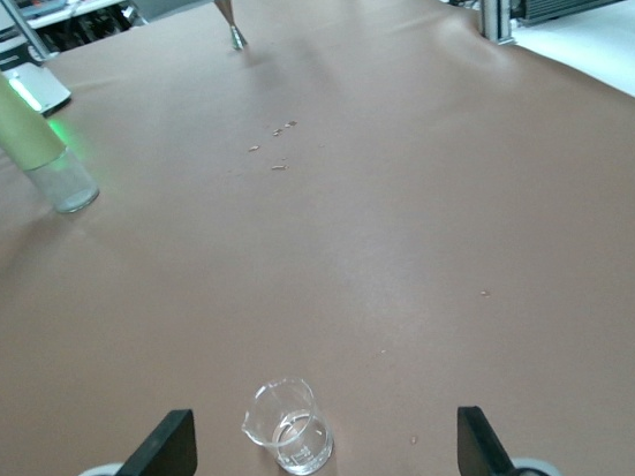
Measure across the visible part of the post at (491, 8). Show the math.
Real span ~ 4.9 cm
Edge pixels: (479, 9), (509, 7)
Span in pixels = sqrt((509 - 479)**2 + (9 - 7)**2) = 30 px
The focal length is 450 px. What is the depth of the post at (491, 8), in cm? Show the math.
Depth = focal length * real span / span in pixels = 450 * 4.9 / 30 = 73.5 cm
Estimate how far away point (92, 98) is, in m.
1.110
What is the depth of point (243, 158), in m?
0.701
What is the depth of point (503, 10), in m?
0.750
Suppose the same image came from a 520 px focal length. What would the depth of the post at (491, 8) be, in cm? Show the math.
Depth = focal length * real span / span in pixels = 520 * 4.9 / 30 = 84.9 cm
